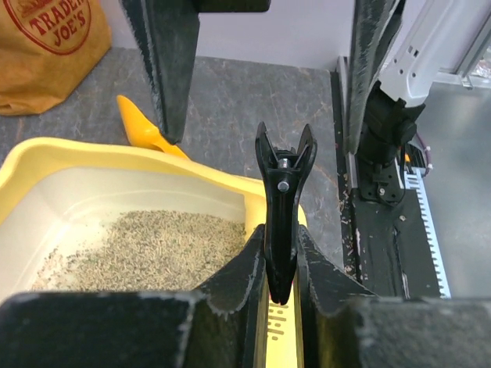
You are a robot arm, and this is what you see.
The off-center distance of the litter box at 65,185 from the gripper centerline is 284 mm to the left.
The approach depth from the fingertips to the orange-yellow scoop at 143,134 is about 319 mm.
Counting only the direction the gripper points, the black clip at 286,166 is ahead of the jaw tips by 11 mm.
The off-center distance of the black clip at 286,166 from the gripper centerline is 2 mm to the right.
With respect to the gripper tips, the lateral displacement of the orange-yellow scoop at 143,134 is 219 mm to the left.
